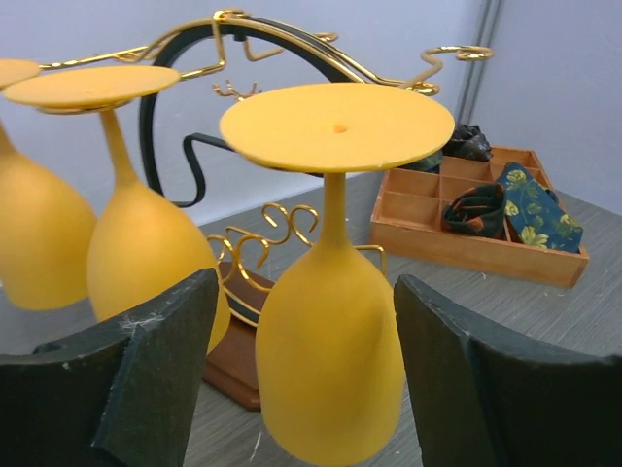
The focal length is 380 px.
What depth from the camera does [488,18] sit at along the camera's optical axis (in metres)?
0.73

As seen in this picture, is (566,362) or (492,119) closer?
(566,362)

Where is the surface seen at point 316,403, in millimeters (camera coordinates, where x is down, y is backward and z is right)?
(71, -159, 2)

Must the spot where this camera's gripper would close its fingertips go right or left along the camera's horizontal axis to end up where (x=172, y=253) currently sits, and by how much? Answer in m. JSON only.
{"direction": "left", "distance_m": 0.073}

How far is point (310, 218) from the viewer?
588 millimetres

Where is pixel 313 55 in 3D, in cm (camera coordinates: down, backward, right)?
(-10.2, -21.6, 0.1)

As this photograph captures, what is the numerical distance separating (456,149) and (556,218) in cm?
23.0

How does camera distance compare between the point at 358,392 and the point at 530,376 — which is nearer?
the point at 530,376

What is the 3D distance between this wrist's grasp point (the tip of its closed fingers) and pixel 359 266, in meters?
0.02

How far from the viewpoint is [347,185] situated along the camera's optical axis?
682mm

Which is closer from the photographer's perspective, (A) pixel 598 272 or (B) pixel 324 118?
(B) pixel 324 118

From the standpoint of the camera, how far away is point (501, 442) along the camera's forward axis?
7.0 cm

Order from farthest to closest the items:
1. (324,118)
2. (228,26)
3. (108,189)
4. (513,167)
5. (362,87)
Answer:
(513,167)
(108,189)
(228,26)
(362,87)
(324,118)

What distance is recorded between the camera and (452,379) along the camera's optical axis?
0.296 feet

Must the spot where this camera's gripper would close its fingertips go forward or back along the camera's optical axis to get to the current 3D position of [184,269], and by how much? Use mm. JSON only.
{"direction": "forward", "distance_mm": 62}

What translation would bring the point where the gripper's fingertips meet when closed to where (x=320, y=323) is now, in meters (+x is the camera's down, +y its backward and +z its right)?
(0.018, 0.000, 0.006)

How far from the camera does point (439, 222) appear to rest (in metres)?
0.52

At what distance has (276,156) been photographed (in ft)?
0.34

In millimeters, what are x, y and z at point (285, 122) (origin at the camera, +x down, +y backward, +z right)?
(-36, -122, -8)

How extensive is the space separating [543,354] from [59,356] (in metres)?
0.09

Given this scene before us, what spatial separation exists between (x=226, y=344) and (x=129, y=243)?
0.630 feet

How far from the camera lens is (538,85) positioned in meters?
0.72

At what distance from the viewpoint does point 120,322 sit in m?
0.09

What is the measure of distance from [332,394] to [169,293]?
8.1 centimetres

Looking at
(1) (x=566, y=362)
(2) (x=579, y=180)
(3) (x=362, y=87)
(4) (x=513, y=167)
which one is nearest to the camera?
(1) (x=566, y=362)

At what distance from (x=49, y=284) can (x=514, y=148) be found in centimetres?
83.3

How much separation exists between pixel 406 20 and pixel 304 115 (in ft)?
2.08
